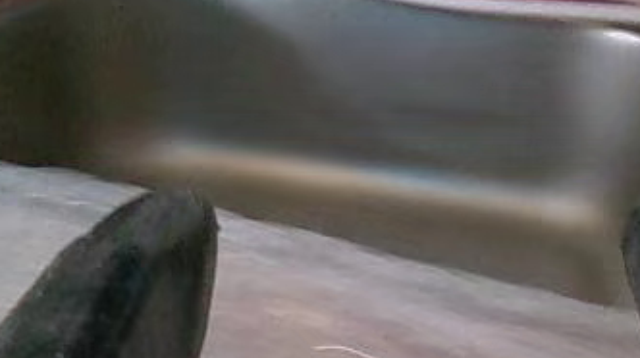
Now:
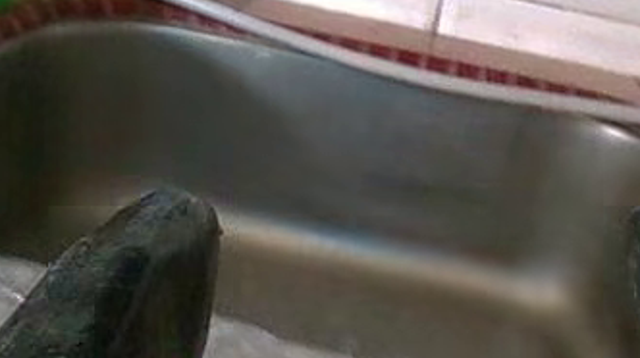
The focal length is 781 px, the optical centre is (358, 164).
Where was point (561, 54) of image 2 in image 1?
out of view
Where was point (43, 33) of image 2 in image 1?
out of view
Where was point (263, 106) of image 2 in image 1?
[277, 43]
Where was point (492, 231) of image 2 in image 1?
[517, 150]
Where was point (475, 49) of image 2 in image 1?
out of view
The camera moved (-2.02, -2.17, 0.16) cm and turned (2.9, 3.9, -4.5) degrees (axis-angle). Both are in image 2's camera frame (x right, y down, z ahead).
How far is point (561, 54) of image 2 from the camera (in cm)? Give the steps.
Same point in image 1: out of view, so can't triangulate
Depth by eye ~ 56.4 cm
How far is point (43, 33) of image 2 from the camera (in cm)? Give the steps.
Same point in image 1: out of view, so can't triangulate
Depth by eye ~ 45.6 cm
